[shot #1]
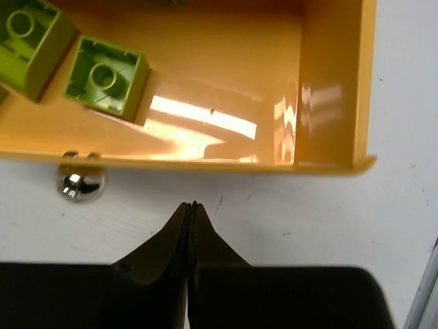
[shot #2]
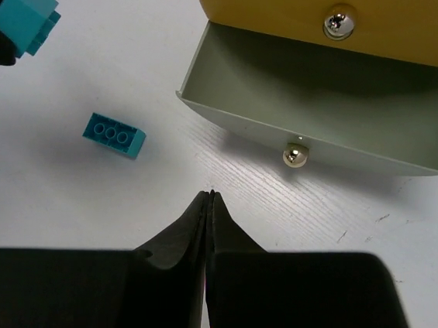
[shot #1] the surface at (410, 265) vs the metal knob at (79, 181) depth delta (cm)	14.4
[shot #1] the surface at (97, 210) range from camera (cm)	27.5
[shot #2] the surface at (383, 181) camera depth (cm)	30.3
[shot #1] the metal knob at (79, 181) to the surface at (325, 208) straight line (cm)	21.0
